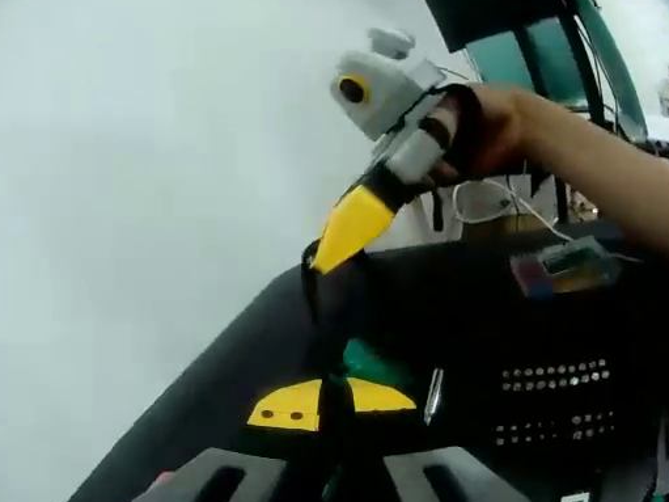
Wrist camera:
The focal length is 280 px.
**Tell me how far into the scene the dark desk at pixel [204, 391] sits, measured from the camera. In centimetres, please.**
26.3

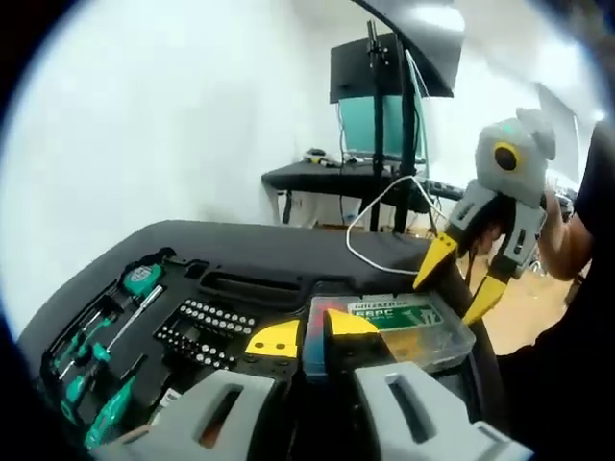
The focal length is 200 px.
**Tell me how far into the scene the open black toolbox at pixel [231, 287] sits, measured from the camera. In centimetres, please.**
18.2

